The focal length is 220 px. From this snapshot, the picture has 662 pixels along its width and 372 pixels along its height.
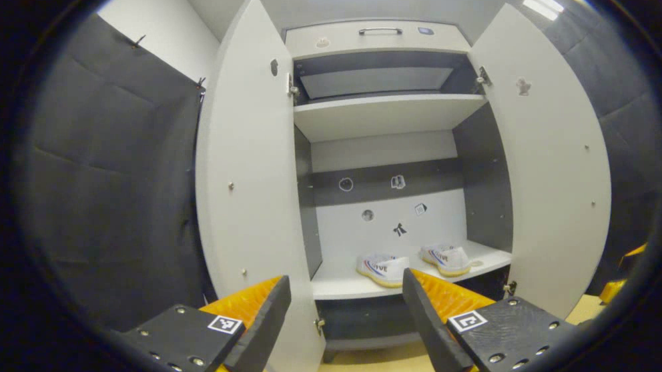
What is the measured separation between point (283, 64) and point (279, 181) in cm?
28.2

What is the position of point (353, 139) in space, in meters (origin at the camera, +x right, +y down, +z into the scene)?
(0.075, -0.180, 0.699)

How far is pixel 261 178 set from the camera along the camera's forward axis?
273mm

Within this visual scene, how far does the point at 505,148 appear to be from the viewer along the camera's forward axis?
36.5 centimetres

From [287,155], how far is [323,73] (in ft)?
1.068

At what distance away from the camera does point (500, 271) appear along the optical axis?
0.397 m

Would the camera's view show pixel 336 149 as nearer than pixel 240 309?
No

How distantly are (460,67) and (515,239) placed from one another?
0.550 metres

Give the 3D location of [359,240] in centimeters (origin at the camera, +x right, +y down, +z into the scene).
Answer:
(9.1, 20.4, 67.8)

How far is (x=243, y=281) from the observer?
0.187m

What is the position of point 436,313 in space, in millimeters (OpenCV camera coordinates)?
(52, 76, 82)

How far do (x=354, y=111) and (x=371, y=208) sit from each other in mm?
358

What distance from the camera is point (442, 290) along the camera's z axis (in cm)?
10.4

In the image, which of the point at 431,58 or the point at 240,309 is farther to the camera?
the point at 431,58

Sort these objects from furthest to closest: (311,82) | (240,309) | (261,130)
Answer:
(311,82), (261,130), (240,309)

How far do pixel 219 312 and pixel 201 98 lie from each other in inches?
54.99

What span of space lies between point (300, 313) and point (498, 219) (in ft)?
1.744

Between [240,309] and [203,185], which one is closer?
[240,309]

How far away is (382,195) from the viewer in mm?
676

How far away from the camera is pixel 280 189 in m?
0.342

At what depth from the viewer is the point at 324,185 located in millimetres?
702

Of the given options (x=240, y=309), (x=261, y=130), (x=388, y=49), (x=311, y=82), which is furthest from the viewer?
(x=311, y=82)

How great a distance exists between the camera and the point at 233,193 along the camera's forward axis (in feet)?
0.655
